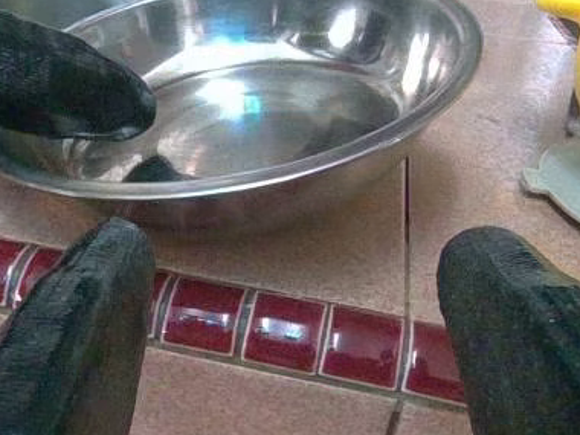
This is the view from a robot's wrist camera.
Q: Which is closer to the camera if you compare pixel 167,251 and pixel 528,80?
A: pixel 167,251
Q: depth of pixel 113,22
A: 232 mm
Q: I'd like to know the distance between pixel 394,362 and pixel 528,80.
A: 219 mm
Q: Checking: how far is pixel 225,214 from my camera right now?
A: 142 mm
Q: Of pixel 441,45 and pixel 394,362, which sits deeper in the scene?
A: pixel 441,45
